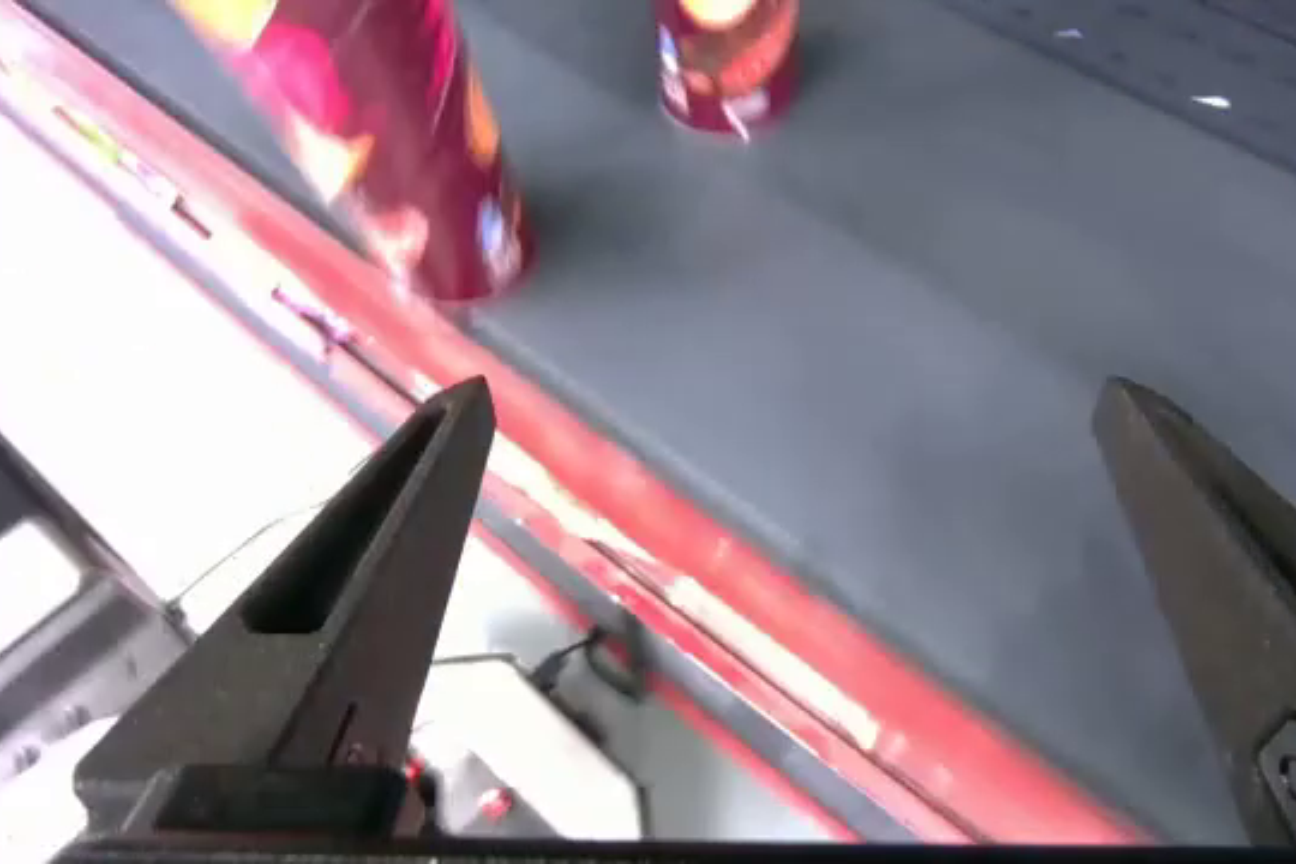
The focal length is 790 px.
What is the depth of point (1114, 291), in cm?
34.8
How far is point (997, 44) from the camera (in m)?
0.417
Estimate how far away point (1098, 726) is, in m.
0.267
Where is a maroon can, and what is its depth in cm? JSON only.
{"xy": [723, 37], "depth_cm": 33.5}
